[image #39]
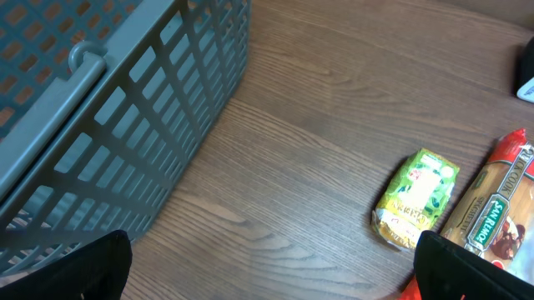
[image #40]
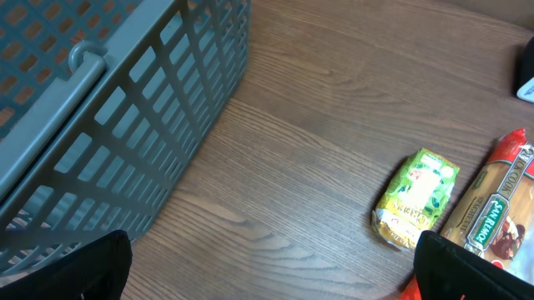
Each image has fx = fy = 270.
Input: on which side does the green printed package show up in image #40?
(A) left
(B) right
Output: (B) right
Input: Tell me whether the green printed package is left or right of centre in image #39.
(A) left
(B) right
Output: (B) right
